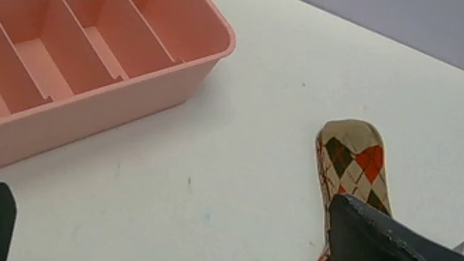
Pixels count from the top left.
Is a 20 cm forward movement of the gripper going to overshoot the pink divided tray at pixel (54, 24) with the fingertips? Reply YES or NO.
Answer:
NO
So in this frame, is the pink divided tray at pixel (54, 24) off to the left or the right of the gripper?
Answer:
left
